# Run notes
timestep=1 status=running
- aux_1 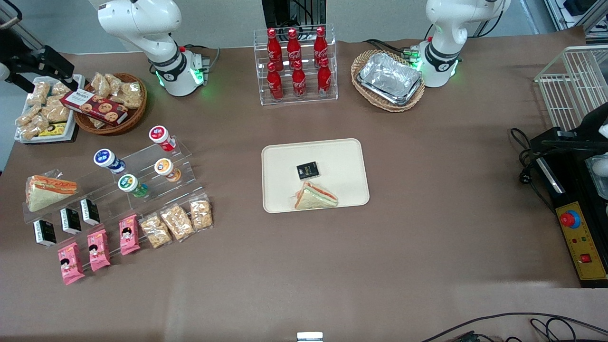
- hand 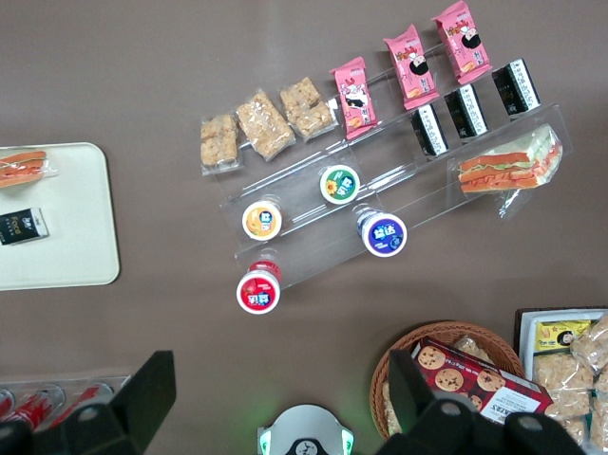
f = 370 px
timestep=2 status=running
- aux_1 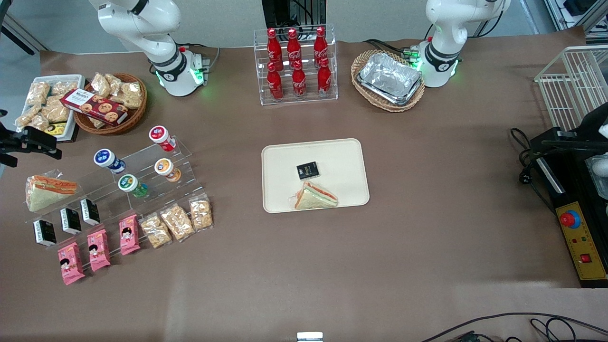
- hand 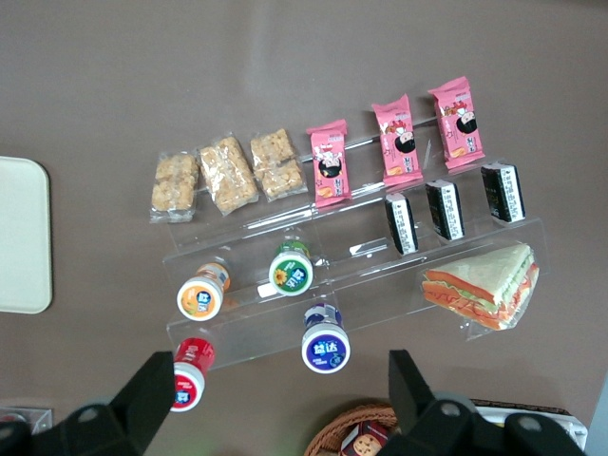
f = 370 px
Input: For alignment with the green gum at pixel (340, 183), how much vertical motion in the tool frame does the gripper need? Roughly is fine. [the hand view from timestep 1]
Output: Up: 3 inches
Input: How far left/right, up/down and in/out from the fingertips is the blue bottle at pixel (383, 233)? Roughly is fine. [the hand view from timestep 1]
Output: Right: 4 inches, up: 0 inches, forward: 12 inches
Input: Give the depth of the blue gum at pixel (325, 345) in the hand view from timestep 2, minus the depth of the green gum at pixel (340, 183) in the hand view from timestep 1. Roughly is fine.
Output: -4 inches
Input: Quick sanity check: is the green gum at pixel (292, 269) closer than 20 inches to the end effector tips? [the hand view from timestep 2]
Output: Yep
